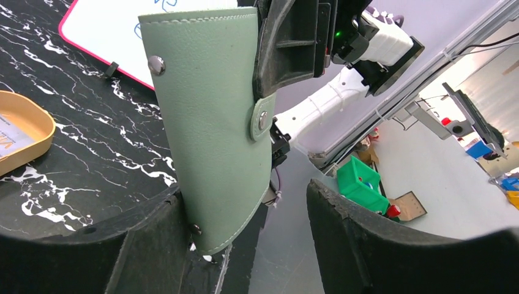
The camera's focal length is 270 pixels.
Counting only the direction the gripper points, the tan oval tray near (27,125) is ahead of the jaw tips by 7.6 inches.
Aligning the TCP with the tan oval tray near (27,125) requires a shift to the left.
